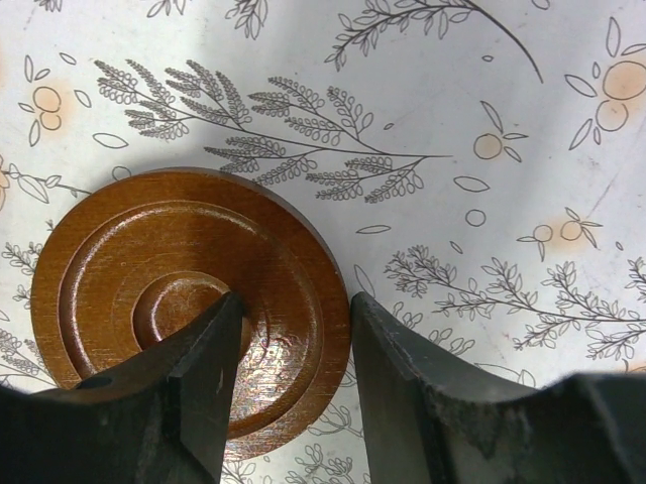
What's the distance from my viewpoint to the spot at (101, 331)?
about 14.5 cm
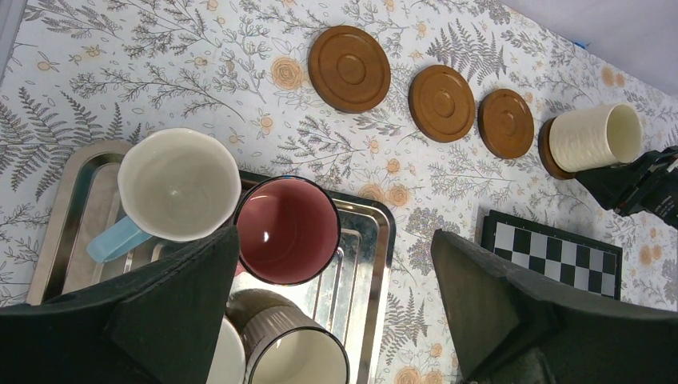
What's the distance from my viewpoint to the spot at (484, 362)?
about 9.8 cm
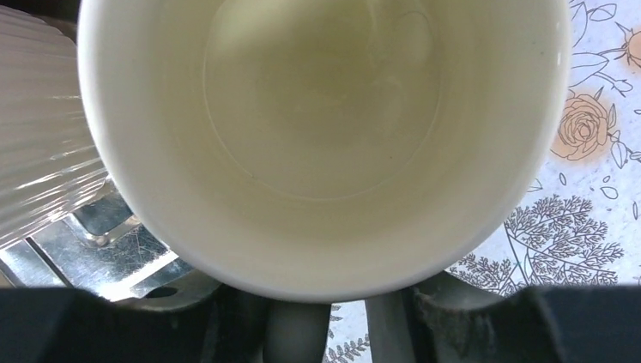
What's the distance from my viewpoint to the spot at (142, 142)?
about 7.9 cm
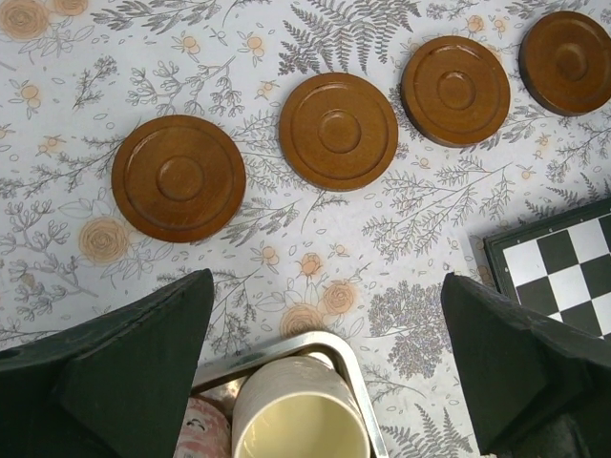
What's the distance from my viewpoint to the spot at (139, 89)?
about 36.9 cm
